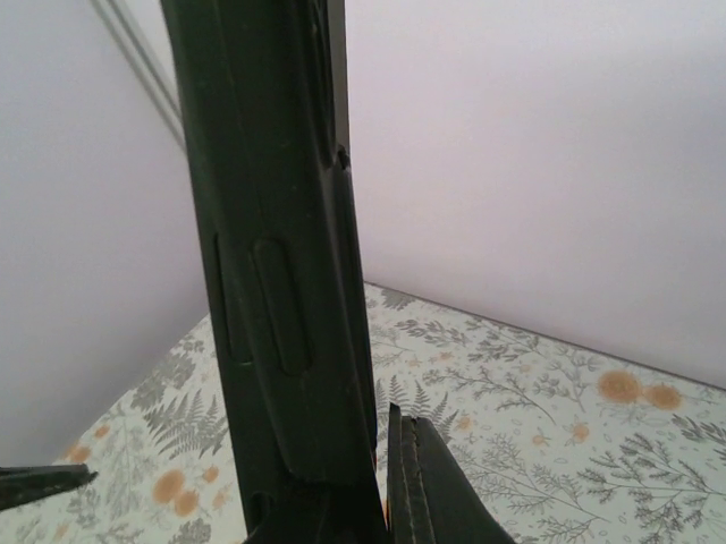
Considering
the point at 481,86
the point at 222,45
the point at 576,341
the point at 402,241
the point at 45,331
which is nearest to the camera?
the point at 222,45

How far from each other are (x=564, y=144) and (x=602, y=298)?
17.6 cm

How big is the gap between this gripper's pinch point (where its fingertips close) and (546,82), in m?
0.35

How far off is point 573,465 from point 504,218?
0.25 m

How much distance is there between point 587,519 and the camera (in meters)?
0.42

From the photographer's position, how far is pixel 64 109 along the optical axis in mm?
645

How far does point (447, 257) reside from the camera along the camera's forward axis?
59.6 centimetres

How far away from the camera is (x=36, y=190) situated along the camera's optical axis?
2.107 ft

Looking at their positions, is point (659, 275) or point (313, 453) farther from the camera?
point (659, 275)

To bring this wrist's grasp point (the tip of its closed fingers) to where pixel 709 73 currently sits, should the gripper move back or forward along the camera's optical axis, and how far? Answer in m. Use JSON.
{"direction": "forward", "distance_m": 0.206}

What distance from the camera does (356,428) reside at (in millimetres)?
63

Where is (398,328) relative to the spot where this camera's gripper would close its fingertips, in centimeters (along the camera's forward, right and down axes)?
(56.3, 4.6, 4.1)

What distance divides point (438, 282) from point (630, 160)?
12.16 inches

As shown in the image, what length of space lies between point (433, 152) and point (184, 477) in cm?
47.9

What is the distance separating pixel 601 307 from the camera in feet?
1.62

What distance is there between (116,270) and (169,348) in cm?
17.1

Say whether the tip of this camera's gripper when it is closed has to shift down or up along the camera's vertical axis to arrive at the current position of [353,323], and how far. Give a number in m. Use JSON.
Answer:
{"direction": "up", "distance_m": 0.028}

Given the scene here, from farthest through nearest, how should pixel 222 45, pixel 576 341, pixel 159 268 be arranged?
pixel 159 268
pixel 576 341
pixel 222 45

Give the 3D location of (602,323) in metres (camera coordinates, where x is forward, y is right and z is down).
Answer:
(0.511, 0.254, 0.055)

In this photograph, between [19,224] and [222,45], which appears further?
[19,224]

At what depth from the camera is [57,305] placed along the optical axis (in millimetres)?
691

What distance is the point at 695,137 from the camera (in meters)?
0.33

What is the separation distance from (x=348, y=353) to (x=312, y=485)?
2.2 cm

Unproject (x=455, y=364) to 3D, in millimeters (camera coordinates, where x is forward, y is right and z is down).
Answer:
(584, 111, 111)

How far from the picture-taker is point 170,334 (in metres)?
0.84

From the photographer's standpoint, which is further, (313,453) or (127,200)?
(127,200)

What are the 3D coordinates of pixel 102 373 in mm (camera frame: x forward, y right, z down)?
(762, -409, 159)
